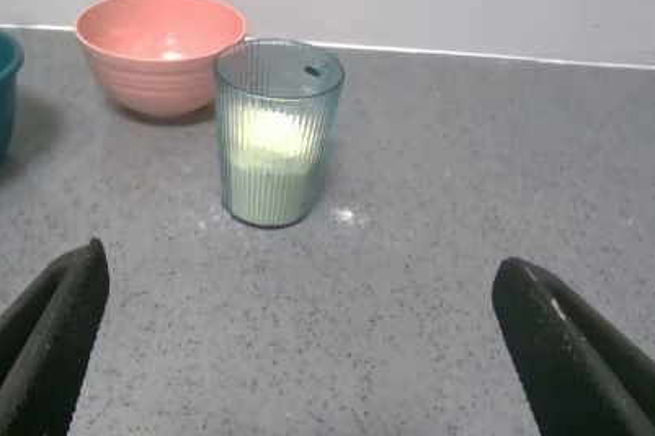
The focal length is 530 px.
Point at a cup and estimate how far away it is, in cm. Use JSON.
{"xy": [276, 133], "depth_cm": 32.9}
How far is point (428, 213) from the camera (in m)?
0.418
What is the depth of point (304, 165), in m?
0.357
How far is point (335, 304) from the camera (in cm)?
34.8
